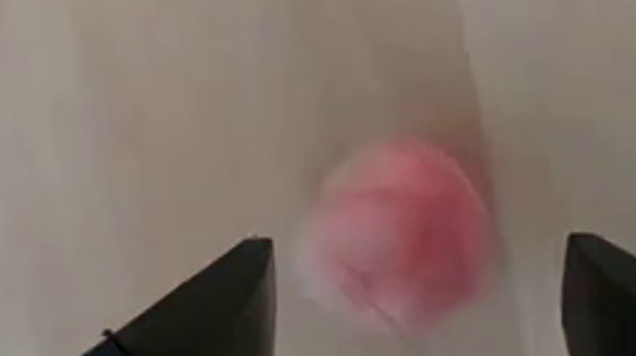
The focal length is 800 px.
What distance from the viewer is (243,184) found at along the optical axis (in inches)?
6.02

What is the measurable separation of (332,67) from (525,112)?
0.113 ft

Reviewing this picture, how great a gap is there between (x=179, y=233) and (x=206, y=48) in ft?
0.124

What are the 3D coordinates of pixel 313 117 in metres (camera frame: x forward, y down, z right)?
(0.145, -0.011, -0.001)

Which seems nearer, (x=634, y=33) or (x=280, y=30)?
(x=634, y=33)

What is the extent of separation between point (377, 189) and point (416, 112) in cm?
1.9

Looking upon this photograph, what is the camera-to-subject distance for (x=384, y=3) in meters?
0.135

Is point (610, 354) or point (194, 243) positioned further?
point (194, 243)

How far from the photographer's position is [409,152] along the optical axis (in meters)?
0.133

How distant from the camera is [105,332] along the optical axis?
17.3 cm

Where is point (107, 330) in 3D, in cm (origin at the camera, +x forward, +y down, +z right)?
(17.3, 3.2, -4.4)

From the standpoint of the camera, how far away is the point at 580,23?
125 millimetres

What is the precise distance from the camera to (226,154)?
0.153m

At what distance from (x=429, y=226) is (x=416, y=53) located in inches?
1.24

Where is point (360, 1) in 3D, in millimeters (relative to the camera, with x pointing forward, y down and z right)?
(137, -31, 7)

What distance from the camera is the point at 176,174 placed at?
158 millimetres

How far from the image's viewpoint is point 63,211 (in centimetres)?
17.0

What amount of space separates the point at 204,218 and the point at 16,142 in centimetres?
4.6

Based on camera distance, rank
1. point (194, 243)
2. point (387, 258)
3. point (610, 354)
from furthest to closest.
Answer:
1. point (194, 243)
2. point (387, 258)
3. point (610, 354)

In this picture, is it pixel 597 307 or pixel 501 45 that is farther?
pixel 501 45

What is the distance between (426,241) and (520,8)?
0.041 metres

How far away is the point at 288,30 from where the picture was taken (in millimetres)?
143

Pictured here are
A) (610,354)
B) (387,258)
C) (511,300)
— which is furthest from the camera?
(511,300)
